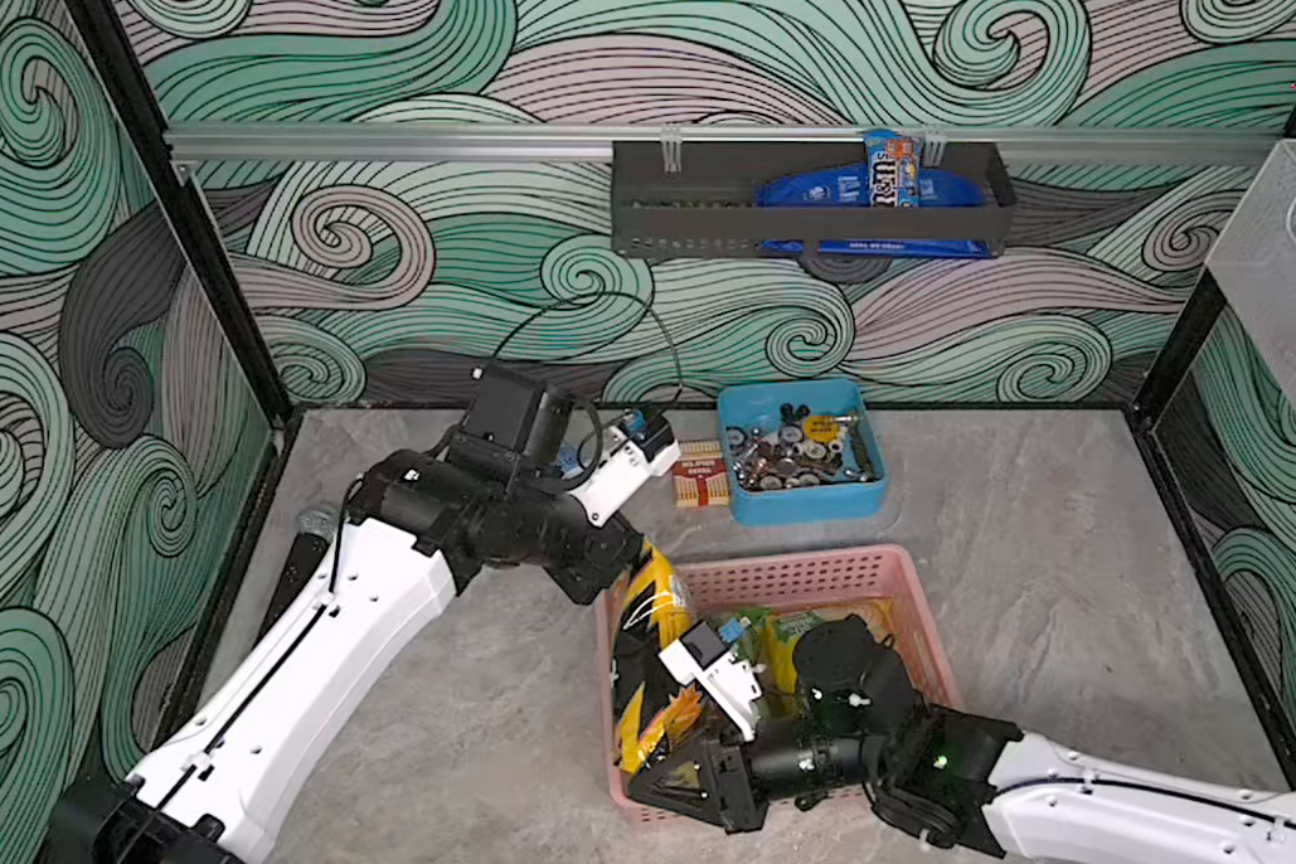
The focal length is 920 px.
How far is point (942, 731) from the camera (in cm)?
62.9
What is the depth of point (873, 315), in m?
1.175
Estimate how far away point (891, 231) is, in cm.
90.4
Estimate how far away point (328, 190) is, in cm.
103.2
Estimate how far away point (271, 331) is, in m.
1.184
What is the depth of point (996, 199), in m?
0.949
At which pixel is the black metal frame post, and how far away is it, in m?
(210, 237), 1.062 m
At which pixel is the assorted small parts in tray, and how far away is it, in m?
(804, 451), 1.174 m
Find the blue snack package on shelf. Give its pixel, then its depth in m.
(892, 175), 0.915 m
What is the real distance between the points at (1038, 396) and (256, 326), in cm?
104.9
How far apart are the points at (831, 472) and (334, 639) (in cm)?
78.1
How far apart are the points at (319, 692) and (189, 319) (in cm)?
77.7
